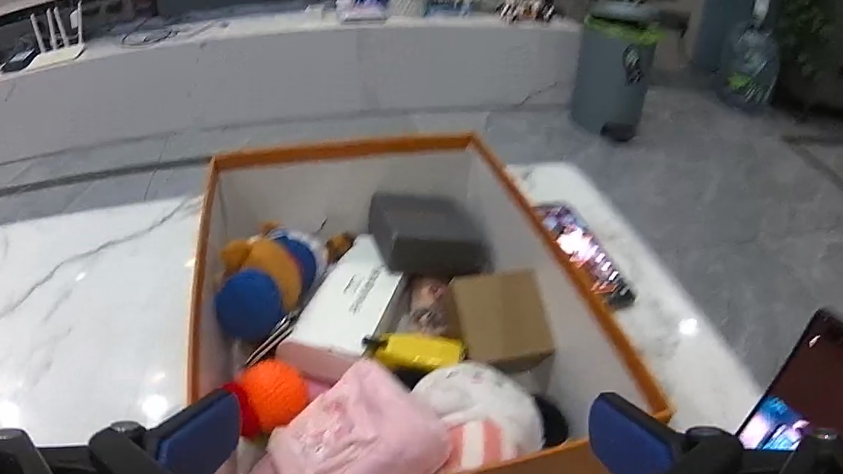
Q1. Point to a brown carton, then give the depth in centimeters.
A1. x=502, y=318, 33.8 centimetres

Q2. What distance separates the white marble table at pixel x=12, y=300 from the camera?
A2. about 41.7 centimetres

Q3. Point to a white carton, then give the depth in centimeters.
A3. x=352, y=302, 36.7 centimetres

